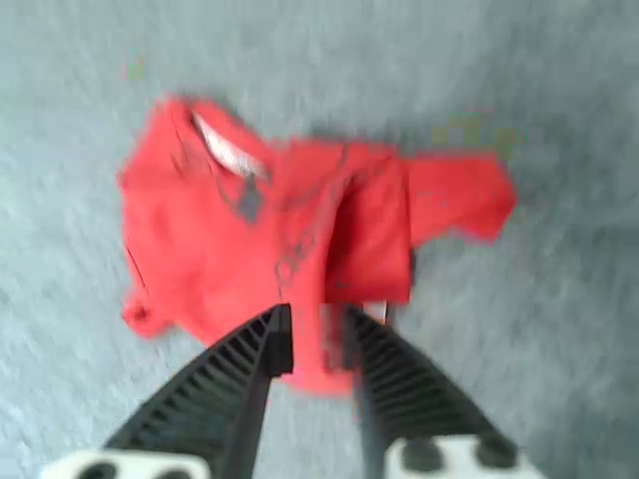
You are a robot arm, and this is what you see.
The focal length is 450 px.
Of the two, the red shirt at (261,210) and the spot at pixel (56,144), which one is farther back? The spot at pixel (56,144)
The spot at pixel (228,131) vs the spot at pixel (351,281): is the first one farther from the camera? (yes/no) Yes
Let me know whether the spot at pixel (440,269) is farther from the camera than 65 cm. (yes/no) No
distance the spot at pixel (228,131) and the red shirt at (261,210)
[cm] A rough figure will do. About 8 cm
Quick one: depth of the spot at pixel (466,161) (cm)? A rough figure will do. About 24 cm
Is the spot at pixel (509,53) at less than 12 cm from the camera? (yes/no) No
